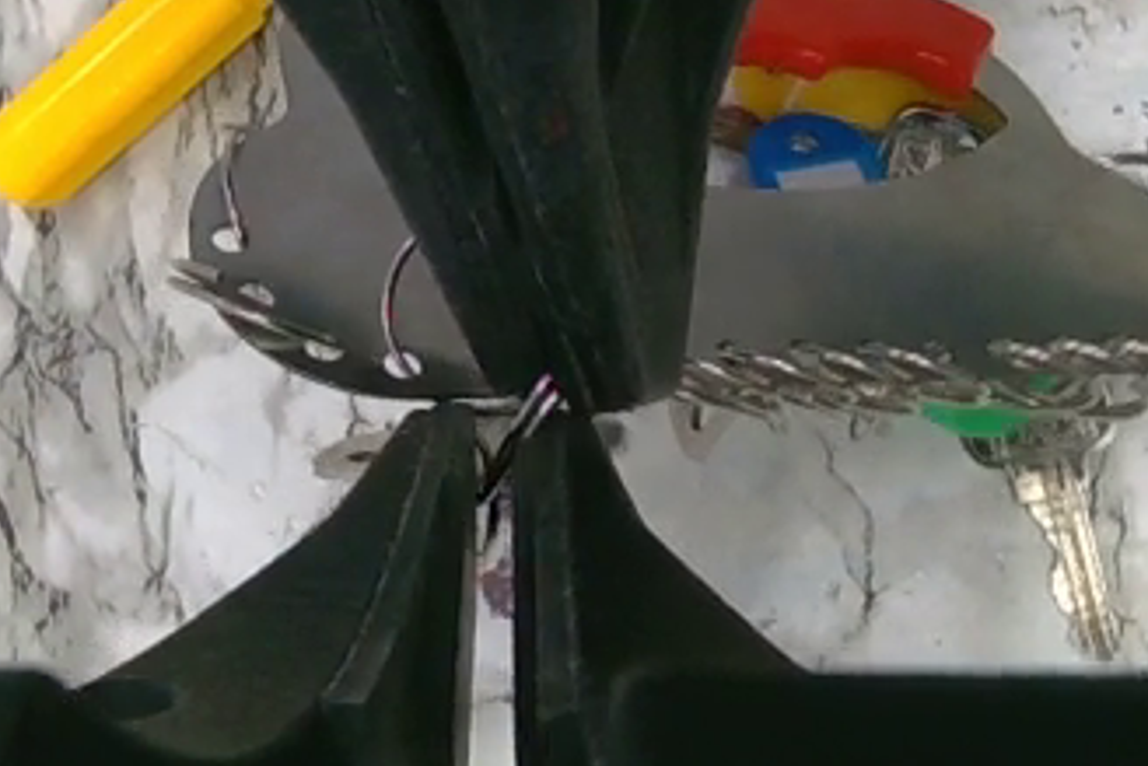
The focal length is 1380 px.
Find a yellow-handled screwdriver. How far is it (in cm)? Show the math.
Pixel: (197, 8)
Endpoints: (86, 35), (158, 116)
Span in the image = √((158 - 86)² + (116 - 35)²) = 108 px
Real span ≈ 1.8 cm
Distance from the camera = focal length · real span / span in the image = 1380 · 1.8 / 108 = 23.0 cm
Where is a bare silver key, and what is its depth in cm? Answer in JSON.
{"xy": [1048, 463], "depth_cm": 22.7}
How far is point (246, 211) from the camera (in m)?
0.154
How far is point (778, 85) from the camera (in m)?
0.216
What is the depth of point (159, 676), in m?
0.078
